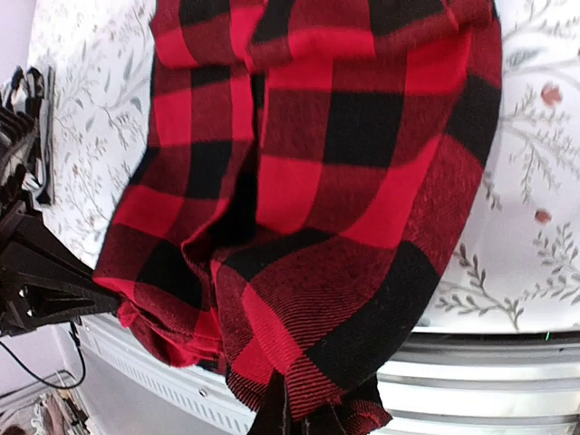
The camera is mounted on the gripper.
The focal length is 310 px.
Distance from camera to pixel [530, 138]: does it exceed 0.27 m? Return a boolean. false
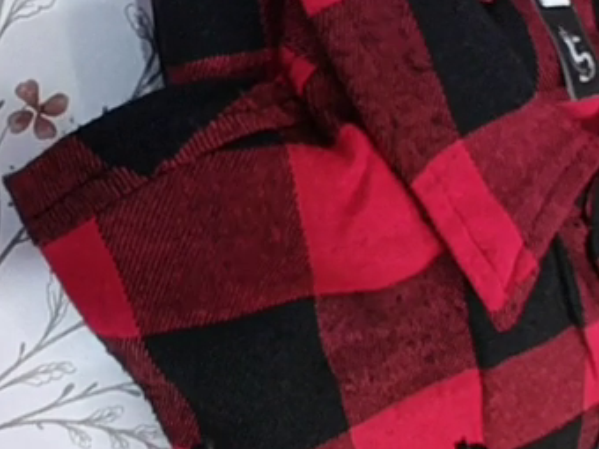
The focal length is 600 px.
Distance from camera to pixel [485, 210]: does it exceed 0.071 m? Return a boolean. true
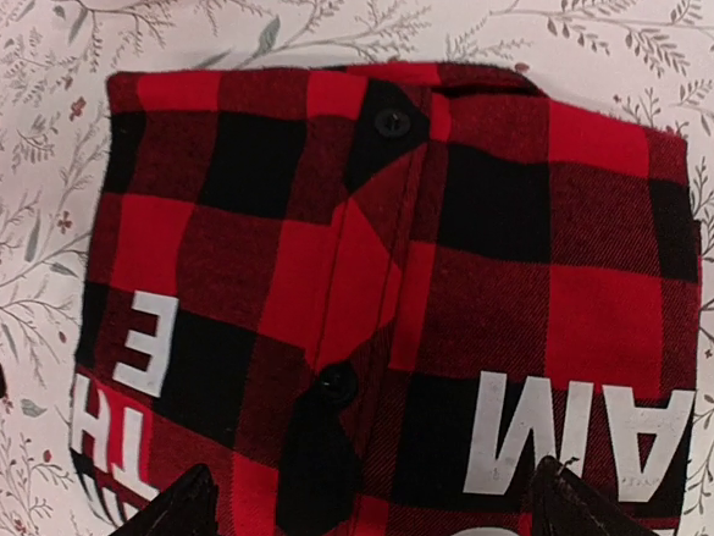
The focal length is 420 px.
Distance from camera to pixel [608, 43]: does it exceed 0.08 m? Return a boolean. true
